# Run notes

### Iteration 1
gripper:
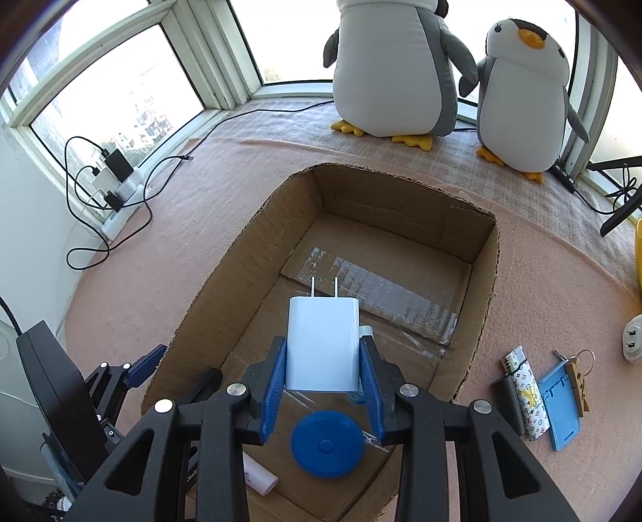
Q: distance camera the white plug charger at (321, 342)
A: around 4.4 inches
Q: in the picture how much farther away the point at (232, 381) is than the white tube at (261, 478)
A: around 2.1 inches
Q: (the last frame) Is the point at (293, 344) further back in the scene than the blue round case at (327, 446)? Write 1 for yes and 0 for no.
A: 0
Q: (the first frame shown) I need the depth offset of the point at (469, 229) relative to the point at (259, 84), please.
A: around -11.8 inches

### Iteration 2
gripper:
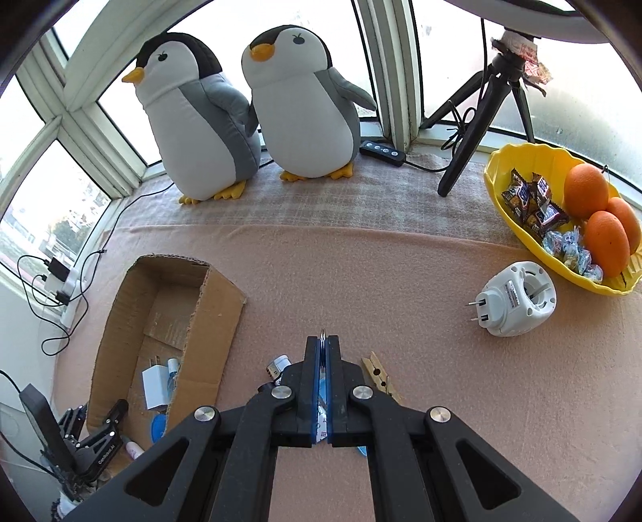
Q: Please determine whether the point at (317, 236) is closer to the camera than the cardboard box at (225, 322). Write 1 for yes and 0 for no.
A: 0

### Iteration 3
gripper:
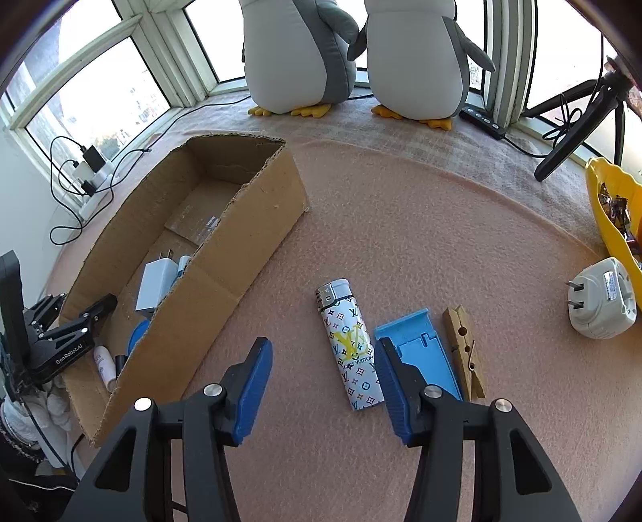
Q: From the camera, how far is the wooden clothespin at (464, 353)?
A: around 4.7 inches

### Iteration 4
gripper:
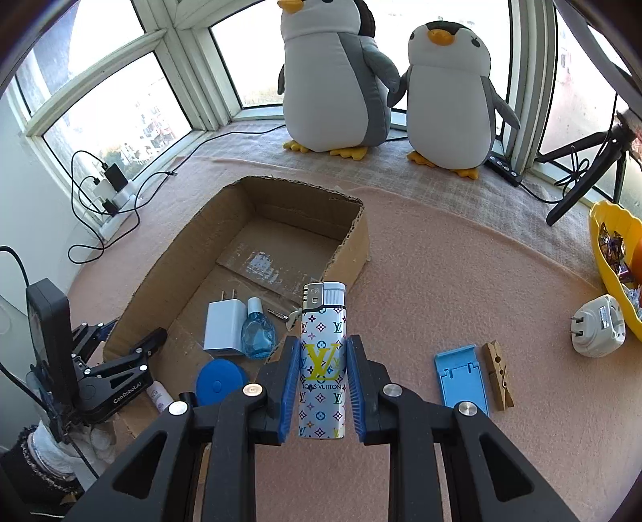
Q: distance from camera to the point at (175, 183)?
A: around 17.1 inches

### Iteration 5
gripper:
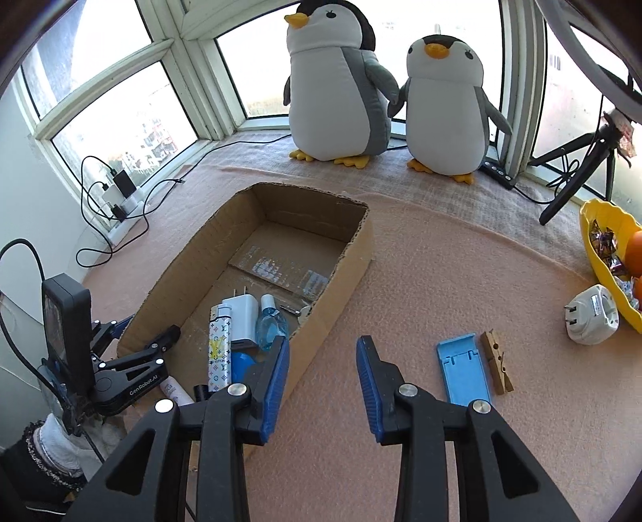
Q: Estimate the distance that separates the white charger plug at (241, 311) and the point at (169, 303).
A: around 3.7 inches
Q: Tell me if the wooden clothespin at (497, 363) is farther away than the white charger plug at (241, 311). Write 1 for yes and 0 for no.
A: 0

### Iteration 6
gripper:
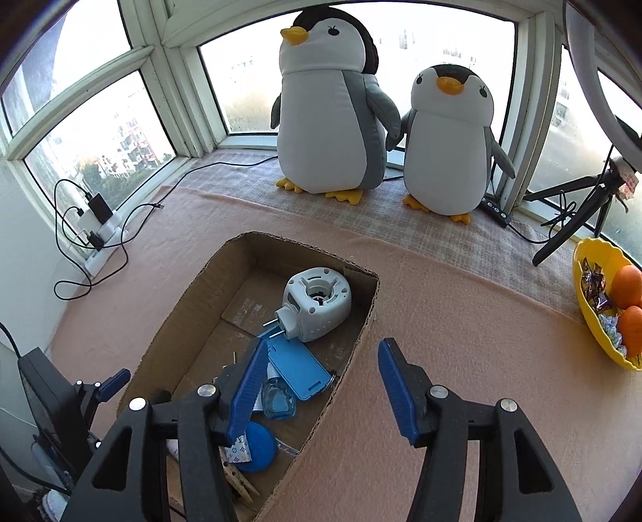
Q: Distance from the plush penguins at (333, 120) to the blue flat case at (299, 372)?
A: around 11.7 inches
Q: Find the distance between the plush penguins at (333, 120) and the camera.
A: around 10.8 inches
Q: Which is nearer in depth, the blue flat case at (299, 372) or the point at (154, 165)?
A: the blue flat case at (299, 372)
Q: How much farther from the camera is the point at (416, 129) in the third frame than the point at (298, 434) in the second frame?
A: 6.8 inches
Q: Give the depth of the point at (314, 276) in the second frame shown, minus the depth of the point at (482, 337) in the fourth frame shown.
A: 2.9 inches
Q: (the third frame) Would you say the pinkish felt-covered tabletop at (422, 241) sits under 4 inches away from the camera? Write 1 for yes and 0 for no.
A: 0
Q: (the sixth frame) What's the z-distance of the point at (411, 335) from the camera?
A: around 9.2 inches
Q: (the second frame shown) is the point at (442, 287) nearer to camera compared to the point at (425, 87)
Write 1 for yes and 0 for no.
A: 1
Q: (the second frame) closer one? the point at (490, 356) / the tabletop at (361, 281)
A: the point at (490, 356)
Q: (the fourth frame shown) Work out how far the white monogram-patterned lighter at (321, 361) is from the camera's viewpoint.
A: around 4.3 inches
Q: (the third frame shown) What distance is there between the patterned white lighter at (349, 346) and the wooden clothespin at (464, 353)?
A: around 2.6 inches
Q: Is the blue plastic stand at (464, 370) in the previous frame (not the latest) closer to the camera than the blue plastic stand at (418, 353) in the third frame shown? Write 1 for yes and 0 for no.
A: 0
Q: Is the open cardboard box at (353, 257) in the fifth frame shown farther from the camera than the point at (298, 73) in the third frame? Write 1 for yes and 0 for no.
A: 0
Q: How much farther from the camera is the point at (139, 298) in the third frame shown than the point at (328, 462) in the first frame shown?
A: 1.6 inches
